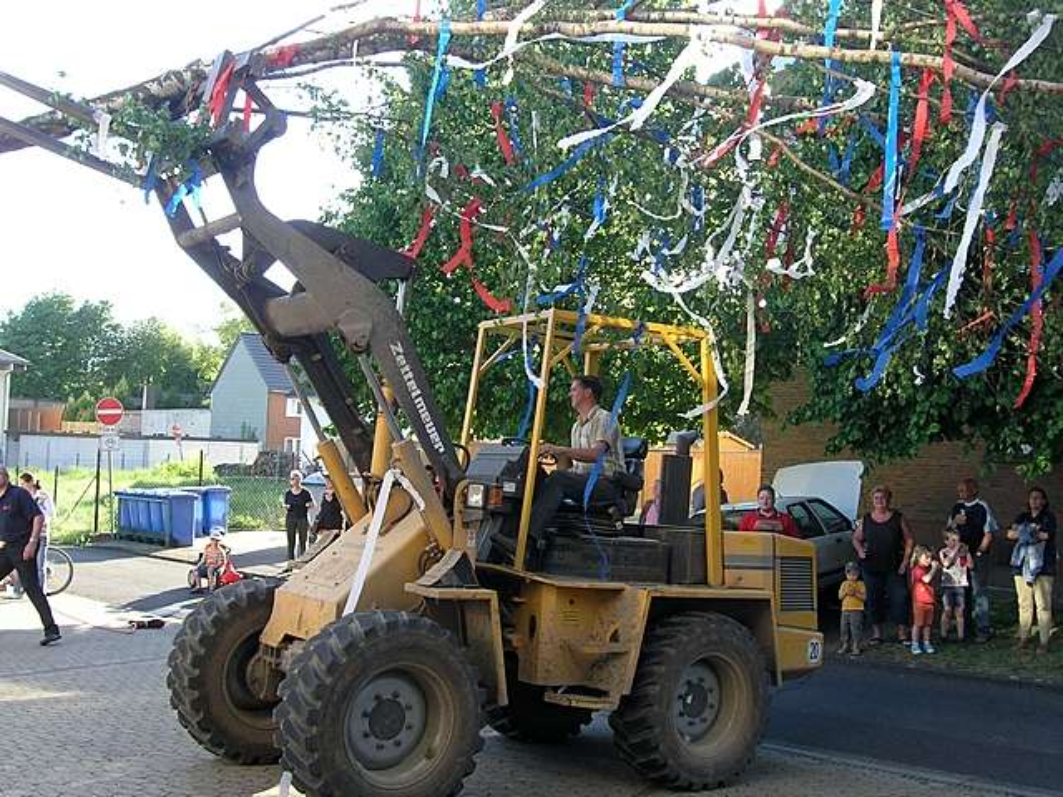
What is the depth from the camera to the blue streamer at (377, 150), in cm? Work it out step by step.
Edge pixels: (380, 127), (375, 178)
Actual span across the view ≈ 35.1 cm
Span in the image = sqrt((380 - 375)^2 + (178 - 127)^2) = 51 px
Focal length ≈ 1230 px
Distance = focal length * actual span / span in the image = 1230 * 35.1 / 51 = 846.5 cm
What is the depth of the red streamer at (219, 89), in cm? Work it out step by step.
Edge pixels: (227, 64), (214, 125)
Actual span across the view ≈ 34.1 cm
Span in the image = sqrt((227 - 214)^2 + (125 - 64)^2) = 62 px
Distance = focal length * actual span / span in the image = 1230 * 34.1 / 62 = 676.5 cm
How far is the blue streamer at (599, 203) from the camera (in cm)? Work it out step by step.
Edge pixels: (600, 175), (599, 224)
Actual span across the view ≈ 35.3 cm
Span in the image = sqrt((600 - 599)^2 + (224 - 175)^2) = 49 px
Distance = focal length * actual span / span in the image = 1230 * 35.3 / 49 = 886.1 cm
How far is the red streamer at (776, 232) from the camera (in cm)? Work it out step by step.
Edge pixels: (787, 201), (766, 257)
Actual span across the view ≈ 42.2 cm
Span in the image = sqrt((787 - 766)^2 + (257 - 201)^2) = 60 px
Distance = focal length * actual span / span in the image = 1230 * 42.2 / 60 = 865.1 cm
